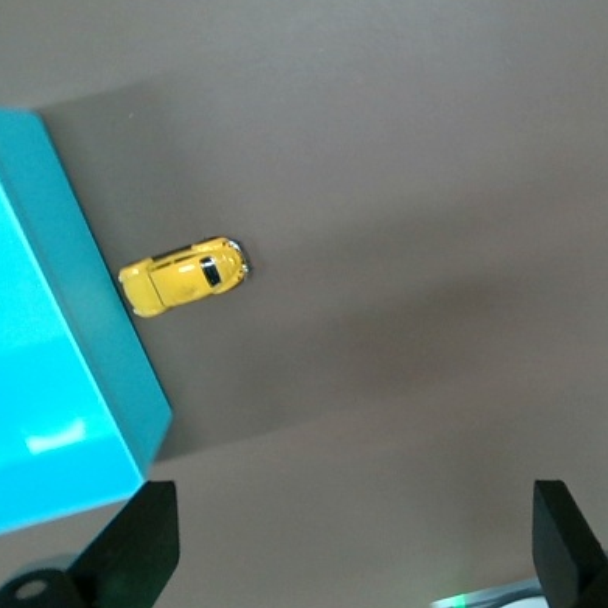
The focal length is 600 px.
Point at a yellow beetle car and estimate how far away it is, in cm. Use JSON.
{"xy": [167, 280], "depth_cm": 49.8}
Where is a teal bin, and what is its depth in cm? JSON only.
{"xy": [33, 408], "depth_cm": 56.9}
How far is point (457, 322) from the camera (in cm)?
55.2
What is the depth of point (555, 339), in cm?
56.0
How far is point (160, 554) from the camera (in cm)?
14.1
